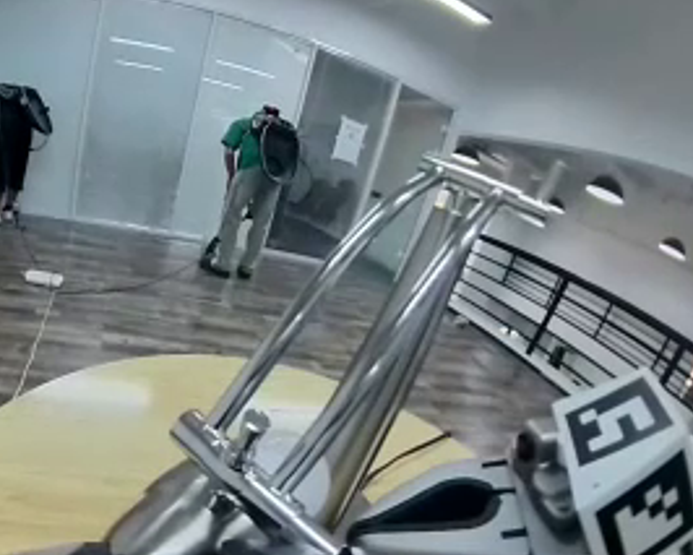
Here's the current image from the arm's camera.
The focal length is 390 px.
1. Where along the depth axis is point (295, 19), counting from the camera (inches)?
157.9 in
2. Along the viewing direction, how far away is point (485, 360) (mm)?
3814 mm
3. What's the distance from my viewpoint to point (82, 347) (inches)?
57.1 in
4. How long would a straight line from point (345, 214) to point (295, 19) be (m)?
2.257 m
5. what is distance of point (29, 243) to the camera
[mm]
2381 mm
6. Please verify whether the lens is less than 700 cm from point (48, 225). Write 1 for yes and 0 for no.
1
